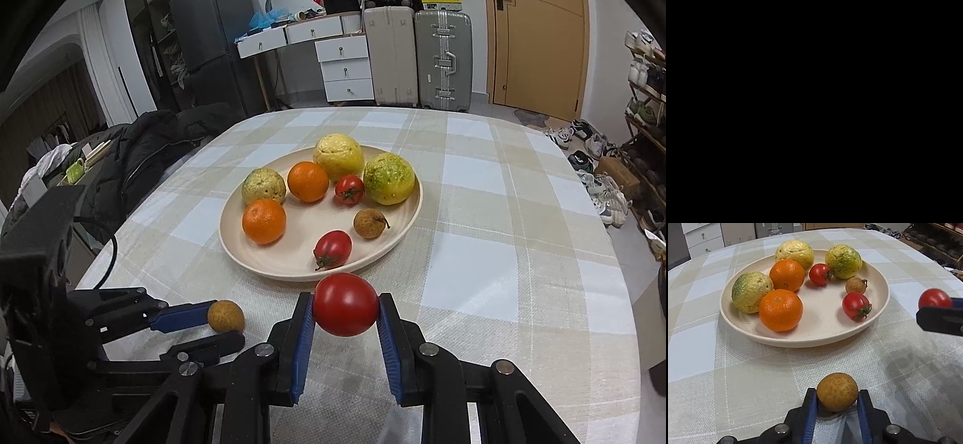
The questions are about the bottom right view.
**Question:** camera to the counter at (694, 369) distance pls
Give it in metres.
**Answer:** ~0.137 m

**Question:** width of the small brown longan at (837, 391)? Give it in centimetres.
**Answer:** ~2.6 cm

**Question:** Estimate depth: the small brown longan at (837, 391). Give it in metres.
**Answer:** ~0.108 m

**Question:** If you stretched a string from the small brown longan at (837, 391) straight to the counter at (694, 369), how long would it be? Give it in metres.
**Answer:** ~0.143 m

